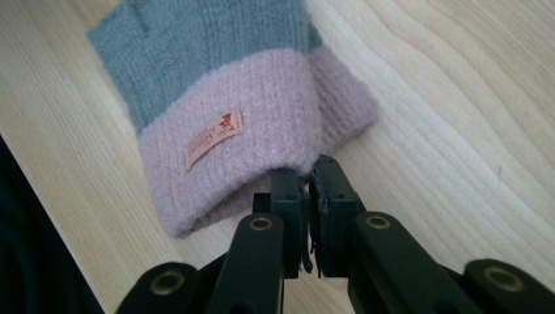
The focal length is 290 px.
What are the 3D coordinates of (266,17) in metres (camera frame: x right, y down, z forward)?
(-0.005, -0.062, 0.127)

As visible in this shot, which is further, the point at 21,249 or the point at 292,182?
the point at 21,249

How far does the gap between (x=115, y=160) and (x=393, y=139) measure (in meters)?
0.161

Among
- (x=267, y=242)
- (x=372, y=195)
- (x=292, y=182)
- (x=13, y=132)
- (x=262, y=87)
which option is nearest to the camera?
(x=267, y=242)

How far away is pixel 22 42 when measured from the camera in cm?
18.5

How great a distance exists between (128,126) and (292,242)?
140mm

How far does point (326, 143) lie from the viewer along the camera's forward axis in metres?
0.148

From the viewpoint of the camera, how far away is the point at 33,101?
0.589ft

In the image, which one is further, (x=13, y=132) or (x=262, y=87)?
(x=13, y=132)

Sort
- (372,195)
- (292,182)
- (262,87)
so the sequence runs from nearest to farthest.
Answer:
1. (292,182)
2. (262,87)
3. (372,195)

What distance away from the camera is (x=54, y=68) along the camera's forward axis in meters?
0.181

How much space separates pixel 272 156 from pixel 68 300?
0.199 m

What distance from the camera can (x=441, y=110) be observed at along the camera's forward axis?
0.156 m

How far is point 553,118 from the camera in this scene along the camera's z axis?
15.1 centimetres

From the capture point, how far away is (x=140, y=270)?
0.160 metres

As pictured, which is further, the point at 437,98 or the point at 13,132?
the point at 13,132

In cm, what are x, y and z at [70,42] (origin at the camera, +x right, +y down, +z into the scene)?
(-13.3, -7.4, 18.2)

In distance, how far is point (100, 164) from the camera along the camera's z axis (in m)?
0.170

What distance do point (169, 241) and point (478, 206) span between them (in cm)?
16.9

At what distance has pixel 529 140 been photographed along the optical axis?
0.150 meters

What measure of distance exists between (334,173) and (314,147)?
0.053ft

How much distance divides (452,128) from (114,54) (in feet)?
0.661

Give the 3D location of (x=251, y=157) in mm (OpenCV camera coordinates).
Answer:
(-8, 0, 96)
